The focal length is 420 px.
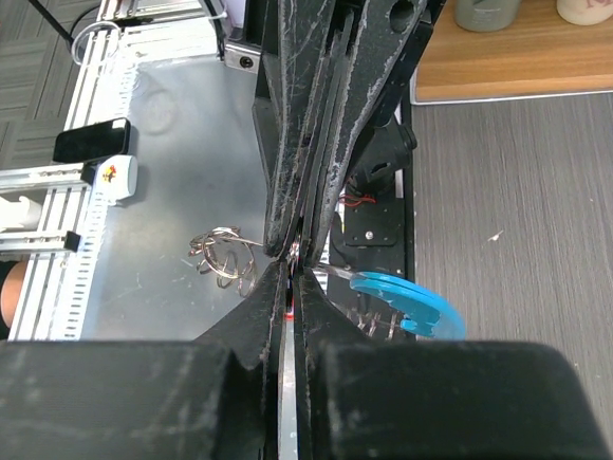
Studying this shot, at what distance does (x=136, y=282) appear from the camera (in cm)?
60.6

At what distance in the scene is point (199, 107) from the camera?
0.686m

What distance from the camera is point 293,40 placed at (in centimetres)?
12.3

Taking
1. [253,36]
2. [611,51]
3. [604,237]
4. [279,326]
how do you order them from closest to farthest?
[279,326] < [253,36] < [604,237] < [611,51]

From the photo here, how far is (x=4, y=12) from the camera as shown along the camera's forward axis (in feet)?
7.052

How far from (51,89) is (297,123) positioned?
2.215 metres

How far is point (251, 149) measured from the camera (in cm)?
63.9

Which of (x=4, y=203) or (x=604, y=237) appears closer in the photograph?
(x=604, y=237)

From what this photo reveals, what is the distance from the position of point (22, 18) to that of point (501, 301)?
263.6cm

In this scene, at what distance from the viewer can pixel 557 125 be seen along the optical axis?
0.559 metres

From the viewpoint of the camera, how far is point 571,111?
562 mm

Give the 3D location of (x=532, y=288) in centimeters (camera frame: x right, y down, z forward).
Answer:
(27.2, 7.0, 50.3)

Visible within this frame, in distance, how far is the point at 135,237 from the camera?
63.1cm

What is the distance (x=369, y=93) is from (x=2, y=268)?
31.50 inches

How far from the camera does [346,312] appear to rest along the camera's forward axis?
53.5 cm

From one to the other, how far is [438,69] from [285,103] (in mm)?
561

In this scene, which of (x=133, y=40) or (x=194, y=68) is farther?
(x=133, y=40)

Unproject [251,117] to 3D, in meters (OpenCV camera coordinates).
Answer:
(-0.089, -0.180, 0.659)

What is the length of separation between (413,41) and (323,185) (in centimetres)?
7.0

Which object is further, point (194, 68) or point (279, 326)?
point (194, 68)

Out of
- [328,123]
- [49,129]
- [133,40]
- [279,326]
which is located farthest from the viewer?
[49,129]

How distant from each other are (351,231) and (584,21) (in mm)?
441

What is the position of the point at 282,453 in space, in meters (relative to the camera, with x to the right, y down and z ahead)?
(-0.029, 0.269, 0.498)
